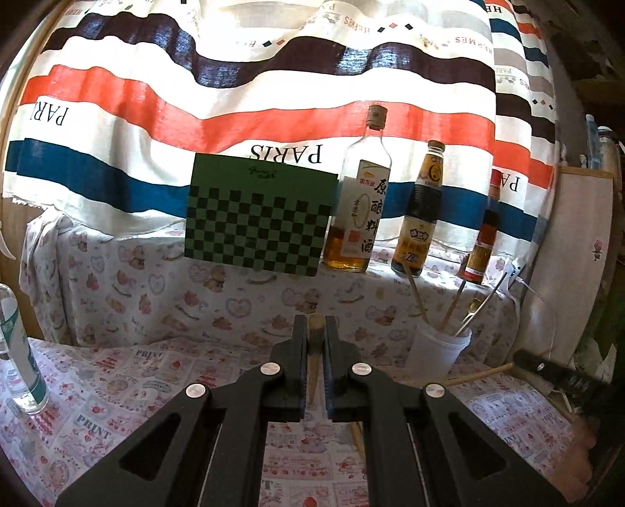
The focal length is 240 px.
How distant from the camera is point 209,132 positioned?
308 mm

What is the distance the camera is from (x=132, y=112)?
22.2 centimetres

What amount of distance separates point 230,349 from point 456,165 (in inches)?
18.90

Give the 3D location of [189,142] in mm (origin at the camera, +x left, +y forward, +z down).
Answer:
(187, 302, -182)

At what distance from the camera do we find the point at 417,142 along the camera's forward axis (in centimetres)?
34.8

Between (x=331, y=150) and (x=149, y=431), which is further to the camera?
(x=331, y=150)

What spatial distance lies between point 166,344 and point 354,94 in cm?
49.6

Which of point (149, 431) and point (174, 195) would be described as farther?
point (174, 195)

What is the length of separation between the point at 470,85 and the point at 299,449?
1.943ft

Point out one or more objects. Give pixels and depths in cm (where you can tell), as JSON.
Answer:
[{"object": "clear bottle", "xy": [19, 358]}, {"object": "green checkered board", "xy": [257, 218], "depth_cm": 27.3}, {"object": "white plastic cup", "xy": [437, 346], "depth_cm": 30.1}, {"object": "wooden chopstick", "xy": [314, 351]}]

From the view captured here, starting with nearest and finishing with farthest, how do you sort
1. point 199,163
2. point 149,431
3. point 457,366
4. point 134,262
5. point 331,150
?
point 149,431 → point 199,163 → point 134,262 → point 331,150 → point 457,366

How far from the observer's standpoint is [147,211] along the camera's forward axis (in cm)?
31.2

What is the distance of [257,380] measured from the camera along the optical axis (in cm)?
6.7

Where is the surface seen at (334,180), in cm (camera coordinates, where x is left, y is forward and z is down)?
(-2.8, 27.0, -9.4)

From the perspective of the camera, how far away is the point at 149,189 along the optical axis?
28.5 cm

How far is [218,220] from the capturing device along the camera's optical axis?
0.27 meters

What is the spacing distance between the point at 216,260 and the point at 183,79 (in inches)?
11.82

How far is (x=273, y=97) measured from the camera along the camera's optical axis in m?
0.29
